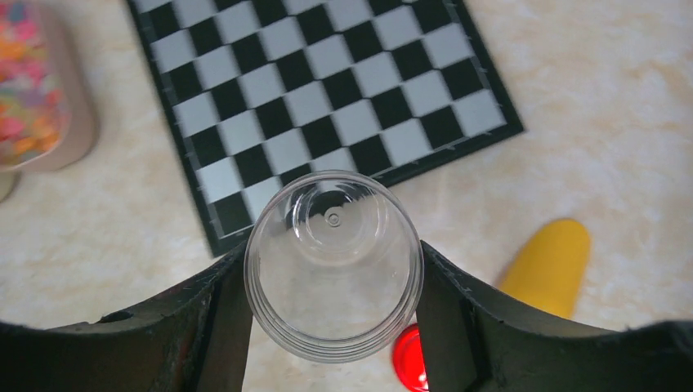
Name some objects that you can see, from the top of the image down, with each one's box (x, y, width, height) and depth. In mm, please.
1. black and white checkerboard: [128, 0, 394, 255], 346 mm
2. container of colorful candy: [0, 0, 96, 172], 359 mm
3. yellow object: [33, 114, 22, 23], 360 mm
4. yellow object: [39, 132, 20, 20], 359 mm
5. yellow object: [14, 137, 22, 17], 362 mm
6. yellow object: [499, 219, 92, 99], 302 mm
7. red round object: [392, 324, 37, 68], 324 mm

